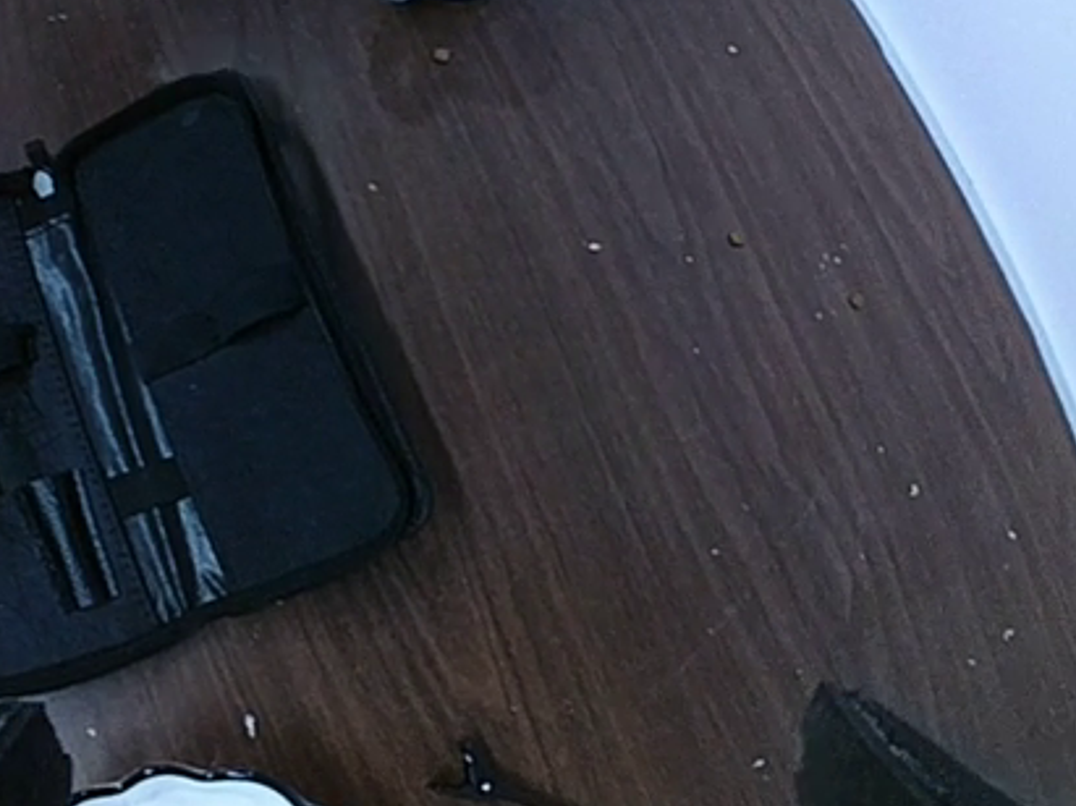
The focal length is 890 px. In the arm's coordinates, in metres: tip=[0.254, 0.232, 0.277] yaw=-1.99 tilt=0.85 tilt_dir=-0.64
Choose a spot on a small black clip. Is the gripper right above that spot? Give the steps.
Small black clip: pixel (485, 783)
Spot straight below the gripper: (272, 684)
Offset right in the image: about 0.088 m
Offset up in the image: about -0.044 m
Image right, in the arm's axes = (cos(yaw), sin(yaw)) = (cos(-1.99), sin(-1.99)) = (-0.407, -0.913)
Image up, in the arm's axes = (-sin(yaw), cos(yaw)) = (0.913, -0.407)
Move = offset right * image right + offset up * image up = 0.088 * (-0.407, -0.913) + (-0.044) * (0.913, -0.407) = (-0.076, -0.062) m
New position = tip + move = (0.254, 0.232) + (-0.076, -0.062) = (0.178, 0.170) m
Length of the move = sqrt((-0.076)^2 + (-0.062)^2) = 0.098 m
Lined up (within 0.02 m)? 0.098 >= 0.02, so no
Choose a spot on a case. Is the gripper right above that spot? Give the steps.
Case: pixel (134, 438)
Spot straight below the gripper: (272, 684)
Offset right in the image: about -0.060 m
Offset up in the image: about 0.097 m
Image right, in the arm's axes = (cos(yaw), sin(yaw)) = (cos(-1.99), sin(-1.99)) = (-0.407, -0.913)
Image up, in the arm's axes = (-sin(yaw), cos(yaw)) = (0.913, -0.407)
Move = offset right * image right + offset up * image up = -0.060 * (-0.407, -0.913) + 0.097 * (0.913, -0.407) = (0.113, 0.015) m
New position = tip + move = (0.254, 0.232) + (0.113, 0.015) = (0.367, 0.247) m
Length of the move = sqrt(0.113^2 + 0.015^2) = 0.114 m
Lined up (within 0.02 m)? 0.114 >= 0.02, so no
